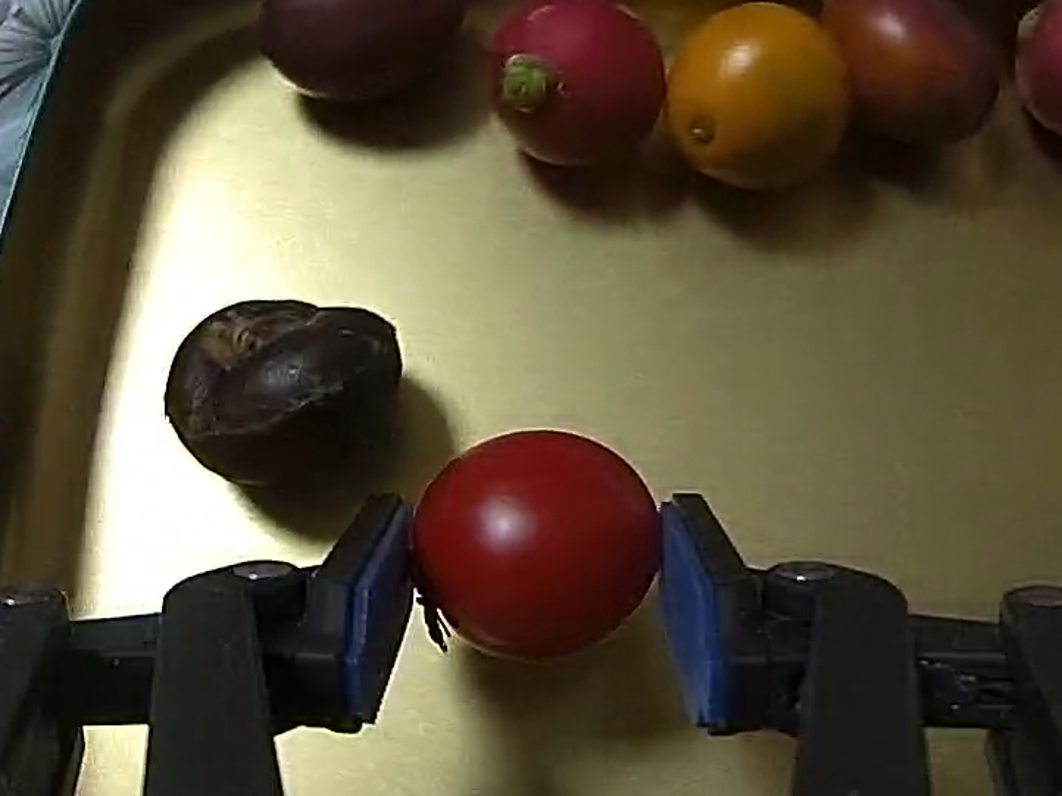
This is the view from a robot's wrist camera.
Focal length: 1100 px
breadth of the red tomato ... 33 mm
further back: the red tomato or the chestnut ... the chestnut
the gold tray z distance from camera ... 219 mm
